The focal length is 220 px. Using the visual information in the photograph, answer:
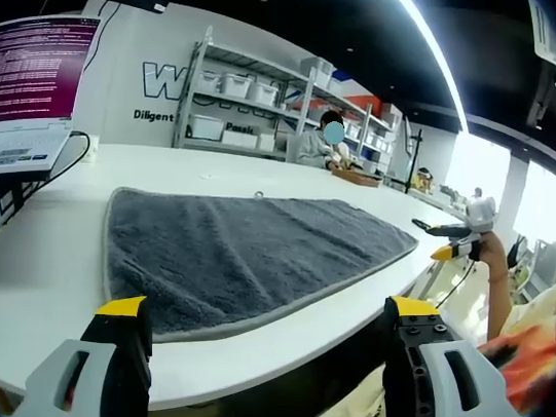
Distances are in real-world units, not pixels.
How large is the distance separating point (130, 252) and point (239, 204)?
27.7cm

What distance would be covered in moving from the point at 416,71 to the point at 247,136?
3.267 m

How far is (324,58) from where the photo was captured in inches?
124.79

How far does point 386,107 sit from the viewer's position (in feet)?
14.546

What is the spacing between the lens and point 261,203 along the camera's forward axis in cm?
50.7

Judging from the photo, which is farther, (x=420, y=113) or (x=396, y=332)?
(x=420, y=113)

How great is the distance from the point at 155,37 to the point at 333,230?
2.912 m

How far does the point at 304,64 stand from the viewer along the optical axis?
9.134 ft

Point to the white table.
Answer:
[45,256]

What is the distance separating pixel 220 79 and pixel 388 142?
3.934m

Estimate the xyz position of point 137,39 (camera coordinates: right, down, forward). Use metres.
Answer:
(-1.624, -2.004, 1.568)

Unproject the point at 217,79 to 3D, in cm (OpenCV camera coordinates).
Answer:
(-65.8, -143.9, 206.0)

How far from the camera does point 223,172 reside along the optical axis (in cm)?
75.8

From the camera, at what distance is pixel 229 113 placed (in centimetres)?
272.4

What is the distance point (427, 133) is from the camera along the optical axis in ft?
15.194

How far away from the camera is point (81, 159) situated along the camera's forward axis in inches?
18.82

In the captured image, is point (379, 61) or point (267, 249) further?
point (379, 61)

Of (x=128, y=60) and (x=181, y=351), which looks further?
(x=128, y=60)
